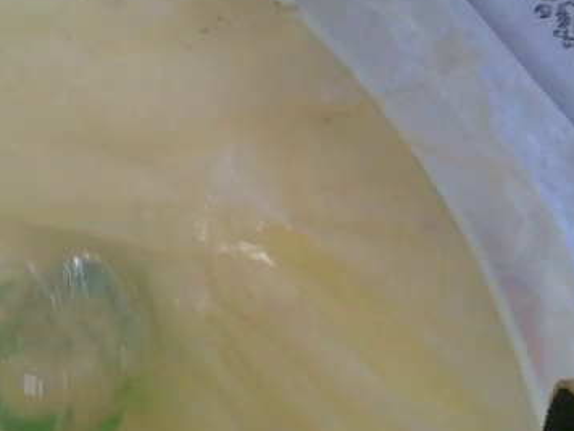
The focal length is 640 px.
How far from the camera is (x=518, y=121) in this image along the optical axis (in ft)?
1.858

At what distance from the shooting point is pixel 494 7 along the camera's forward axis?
1.876ft

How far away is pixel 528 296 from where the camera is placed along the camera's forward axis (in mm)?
527

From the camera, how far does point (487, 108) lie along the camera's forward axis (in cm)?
55.4

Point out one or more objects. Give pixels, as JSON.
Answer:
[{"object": "bin", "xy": [224, 75]}, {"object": "clear bottle", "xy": [55, 347]}]

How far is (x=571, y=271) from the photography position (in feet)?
1.820

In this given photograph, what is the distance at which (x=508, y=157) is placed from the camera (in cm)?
55.2

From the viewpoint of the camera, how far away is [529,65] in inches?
23.34
